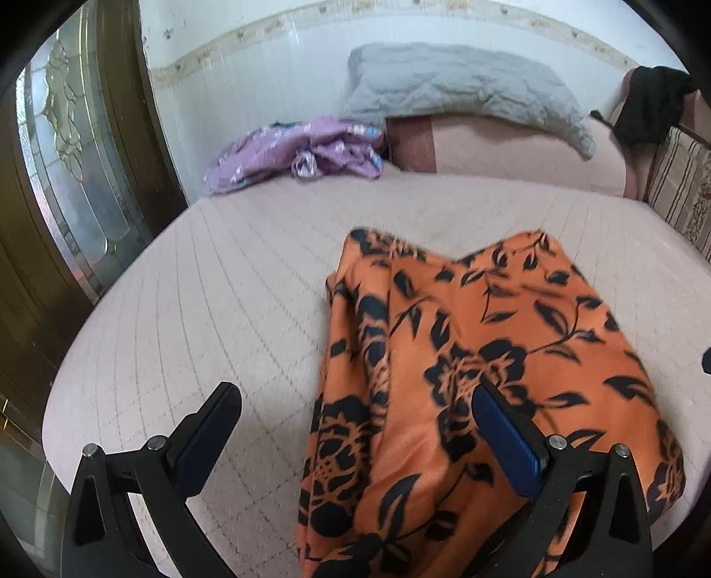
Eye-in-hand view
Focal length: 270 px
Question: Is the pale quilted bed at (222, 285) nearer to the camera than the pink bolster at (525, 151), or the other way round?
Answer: pale quilted bed

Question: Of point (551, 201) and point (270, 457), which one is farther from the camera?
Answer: point (551, 201)

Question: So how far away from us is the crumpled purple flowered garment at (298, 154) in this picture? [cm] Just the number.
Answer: 50.3

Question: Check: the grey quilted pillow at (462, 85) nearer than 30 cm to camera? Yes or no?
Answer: No.

